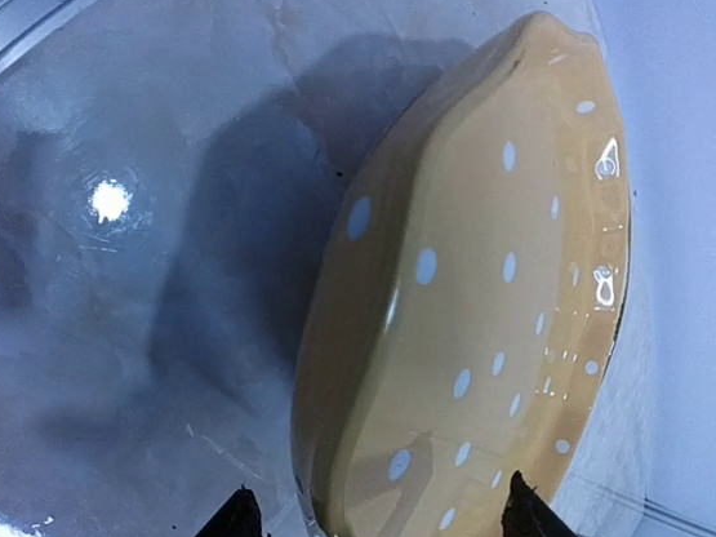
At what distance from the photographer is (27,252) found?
0.259ft

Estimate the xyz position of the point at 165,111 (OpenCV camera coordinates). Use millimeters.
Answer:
(-44, -36, 93)

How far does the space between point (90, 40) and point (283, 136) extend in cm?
5.4

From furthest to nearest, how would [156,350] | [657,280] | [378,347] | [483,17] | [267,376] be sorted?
[657,280] > [483,17] > [267,376] > [156,350] > [378,347]

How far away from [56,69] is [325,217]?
0.080 meters

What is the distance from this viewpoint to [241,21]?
0.099 metres

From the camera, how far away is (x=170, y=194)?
98mm

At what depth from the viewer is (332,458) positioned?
72 millimetres

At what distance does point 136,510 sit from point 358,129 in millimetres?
123

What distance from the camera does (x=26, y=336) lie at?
81 mm

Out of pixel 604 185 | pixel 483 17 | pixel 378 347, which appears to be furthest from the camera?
pixel 604 185

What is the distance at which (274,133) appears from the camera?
0.111 metres

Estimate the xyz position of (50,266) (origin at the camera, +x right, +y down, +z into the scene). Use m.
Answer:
(-0.066, -0.001, 0.083)

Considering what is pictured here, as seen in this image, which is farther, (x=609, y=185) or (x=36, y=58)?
(x=609, y=185)

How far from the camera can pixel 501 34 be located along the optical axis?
0.104m

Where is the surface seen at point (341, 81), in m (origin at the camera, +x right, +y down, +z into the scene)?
(-0.005, -0.052, 0.121)

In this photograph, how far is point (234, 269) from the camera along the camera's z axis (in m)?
0.111

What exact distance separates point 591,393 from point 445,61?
16.6cm

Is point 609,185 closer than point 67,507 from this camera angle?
No

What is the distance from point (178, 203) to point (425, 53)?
92 mm

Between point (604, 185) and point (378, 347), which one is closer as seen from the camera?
point (378, 347)

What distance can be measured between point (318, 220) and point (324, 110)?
0.030 meters

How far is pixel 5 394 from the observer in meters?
0.078
